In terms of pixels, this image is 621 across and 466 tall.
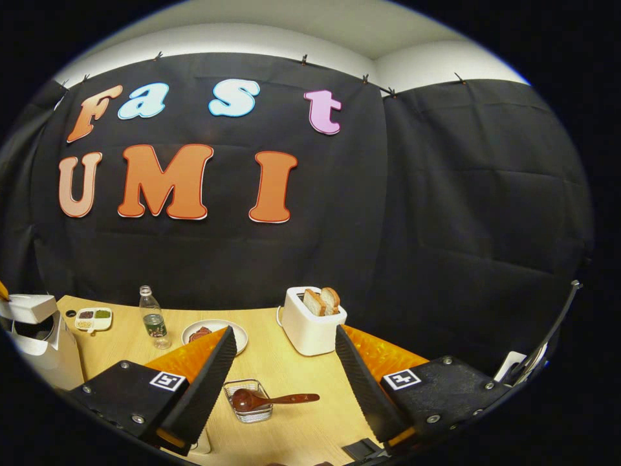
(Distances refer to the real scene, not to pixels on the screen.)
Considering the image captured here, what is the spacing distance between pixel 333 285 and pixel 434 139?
886mm

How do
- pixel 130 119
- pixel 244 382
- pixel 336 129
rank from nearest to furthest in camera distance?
pixel 244 382
pixel 130 119
pixel 336 129

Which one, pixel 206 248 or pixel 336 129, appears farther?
pixel 336 129

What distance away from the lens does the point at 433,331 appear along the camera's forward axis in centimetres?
62.8

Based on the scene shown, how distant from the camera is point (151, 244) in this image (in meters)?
0.58

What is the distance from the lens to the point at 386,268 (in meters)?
0.89

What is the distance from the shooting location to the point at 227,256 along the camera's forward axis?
714 millimetres

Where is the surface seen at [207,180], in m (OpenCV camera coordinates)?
(-0.349, -0.211, 0.635)

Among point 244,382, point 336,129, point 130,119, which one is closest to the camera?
point 244,382

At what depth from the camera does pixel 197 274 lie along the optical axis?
0.68 meters

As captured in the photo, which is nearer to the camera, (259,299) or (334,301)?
(334,301)

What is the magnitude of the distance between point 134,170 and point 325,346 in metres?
0.89

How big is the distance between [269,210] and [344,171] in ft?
1.24

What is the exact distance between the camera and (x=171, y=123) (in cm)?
52.3

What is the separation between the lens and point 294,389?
340 millimetres

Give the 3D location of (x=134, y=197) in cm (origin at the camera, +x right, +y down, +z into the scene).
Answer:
(-60.8, -15.1, 52.2)

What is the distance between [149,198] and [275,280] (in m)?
0.60

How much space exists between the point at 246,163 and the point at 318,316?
61.0 cm

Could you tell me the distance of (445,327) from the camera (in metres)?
0.59

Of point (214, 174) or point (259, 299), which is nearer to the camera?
point (214, 174)

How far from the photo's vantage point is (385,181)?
96.0cm

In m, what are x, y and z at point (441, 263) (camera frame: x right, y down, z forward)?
(0.506, 0.127, 0.675)

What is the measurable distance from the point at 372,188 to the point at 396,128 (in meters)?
0.41
